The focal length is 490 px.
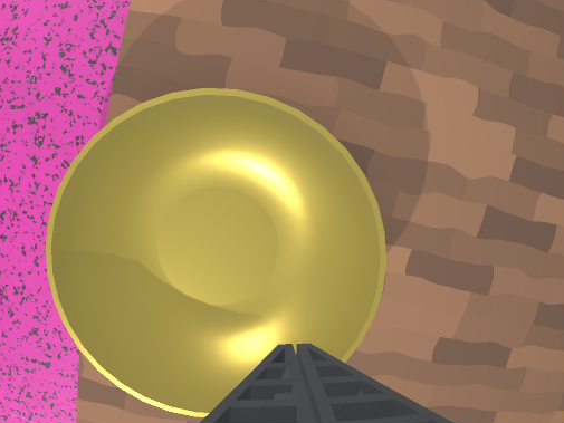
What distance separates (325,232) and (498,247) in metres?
0.112

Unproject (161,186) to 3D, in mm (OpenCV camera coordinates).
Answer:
(-64, -13, 252)

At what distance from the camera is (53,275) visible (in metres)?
0.216

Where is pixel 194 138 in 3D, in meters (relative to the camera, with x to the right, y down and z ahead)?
(-0.043, -0.036, 0.239)

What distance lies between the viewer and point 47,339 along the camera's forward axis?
0.879ft

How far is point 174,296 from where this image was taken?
26.3 cm

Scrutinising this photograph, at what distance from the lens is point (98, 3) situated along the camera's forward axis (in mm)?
238

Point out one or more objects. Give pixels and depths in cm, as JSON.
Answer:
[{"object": "bowl", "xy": [211, 244], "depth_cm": 26.0}]

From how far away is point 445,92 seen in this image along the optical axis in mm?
259

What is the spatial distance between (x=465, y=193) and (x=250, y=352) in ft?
0.499

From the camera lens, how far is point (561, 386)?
30.0 centimetres

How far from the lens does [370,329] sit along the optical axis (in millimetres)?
280

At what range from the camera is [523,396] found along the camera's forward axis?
29.8 cm
